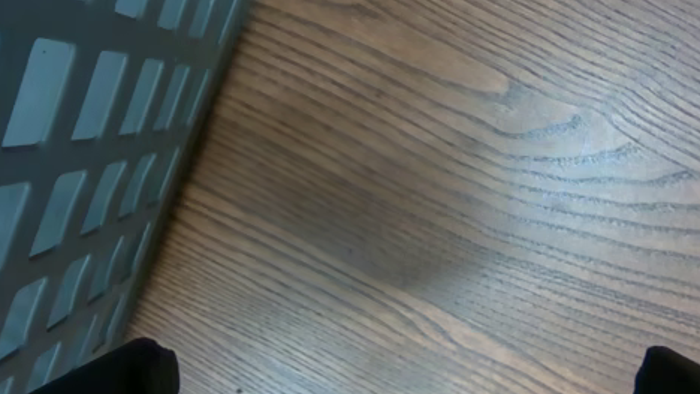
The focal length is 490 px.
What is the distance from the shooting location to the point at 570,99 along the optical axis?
23.1 cm

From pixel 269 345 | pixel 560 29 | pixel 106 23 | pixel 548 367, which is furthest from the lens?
pixel 269 345

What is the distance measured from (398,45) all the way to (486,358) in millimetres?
171

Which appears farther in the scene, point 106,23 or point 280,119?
point 280,119

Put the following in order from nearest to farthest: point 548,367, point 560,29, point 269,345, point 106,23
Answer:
point 106,23
point 560,29
point 548,367
point 269,345

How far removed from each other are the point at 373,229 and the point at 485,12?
0.123m

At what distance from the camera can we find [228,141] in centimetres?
26.4

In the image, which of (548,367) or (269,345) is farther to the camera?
(269,345)

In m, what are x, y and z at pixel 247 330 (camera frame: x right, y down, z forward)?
(-0.056, 0.074, 0.278)

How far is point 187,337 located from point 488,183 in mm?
188

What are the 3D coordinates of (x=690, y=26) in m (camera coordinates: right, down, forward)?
(0.164, -0.082, 0.216)

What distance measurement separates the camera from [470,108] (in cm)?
24.0

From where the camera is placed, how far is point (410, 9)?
239 mm

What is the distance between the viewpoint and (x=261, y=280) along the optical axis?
0.893 feet

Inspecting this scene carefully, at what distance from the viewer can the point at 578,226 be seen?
0.781 ft

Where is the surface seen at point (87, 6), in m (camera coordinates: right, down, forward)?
(-0.062, -0.045, 0.121)

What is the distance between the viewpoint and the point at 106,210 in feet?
0.609

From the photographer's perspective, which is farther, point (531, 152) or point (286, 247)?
point (286, 247)

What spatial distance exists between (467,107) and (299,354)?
6.38 inches

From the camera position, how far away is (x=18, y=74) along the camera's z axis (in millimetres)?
111

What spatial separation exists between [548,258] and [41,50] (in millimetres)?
223

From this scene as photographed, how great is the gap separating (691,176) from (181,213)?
266 mm

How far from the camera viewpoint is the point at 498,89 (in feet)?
0.774
